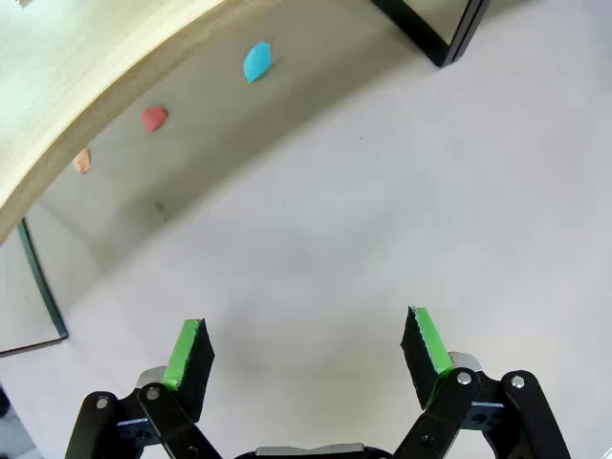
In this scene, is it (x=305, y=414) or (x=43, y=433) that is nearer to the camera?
(x=305, y=414)

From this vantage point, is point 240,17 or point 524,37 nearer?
point 240,17

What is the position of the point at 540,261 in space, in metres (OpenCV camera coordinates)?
(0.177, 0.020, 0.219)

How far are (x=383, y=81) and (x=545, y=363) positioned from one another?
9.97 inches

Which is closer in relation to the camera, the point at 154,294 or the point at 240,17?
the point at 240,17

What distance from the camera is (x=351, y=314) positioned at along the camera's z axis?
232mm

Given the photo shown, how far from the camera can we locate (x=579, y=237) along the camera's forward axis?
0.215 meters

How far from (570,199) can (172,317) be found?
0.325 meters

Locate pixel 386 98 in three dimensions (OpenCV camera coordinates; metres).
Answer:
(0.060, -0.100, 0.238)

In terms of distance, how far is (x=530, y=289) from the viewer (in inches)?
8.61

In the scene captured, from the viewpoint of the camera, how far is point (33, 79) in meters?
0.092

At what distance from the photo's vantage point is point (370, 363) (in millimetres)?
229

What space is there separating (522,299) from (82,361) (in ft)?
1.211

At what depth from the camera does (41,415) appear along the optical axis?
0.257m

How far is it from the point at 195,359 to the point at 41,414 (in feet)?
1.047

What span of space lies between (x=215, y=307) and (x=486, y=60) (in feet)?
0.945

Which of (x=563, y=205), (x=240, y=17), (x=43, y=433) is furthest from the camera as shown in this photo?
(x=43, y=433)

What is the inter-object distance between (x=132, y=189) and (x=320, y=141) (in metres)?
0.154

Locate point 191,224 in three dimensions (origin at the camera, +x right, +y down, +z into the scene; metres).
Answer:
(-0.084, -0.008, 0.248)

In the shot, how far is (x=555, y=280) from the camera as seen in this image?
0.216 metres

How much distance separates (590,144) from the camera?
0.712ft

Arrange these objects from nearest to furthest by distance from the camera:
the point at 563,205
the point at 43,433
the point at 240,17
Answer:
the point at 240,17
the point at 563,205
the point at 43,433

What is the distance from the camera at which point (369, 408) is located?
0.743 ft
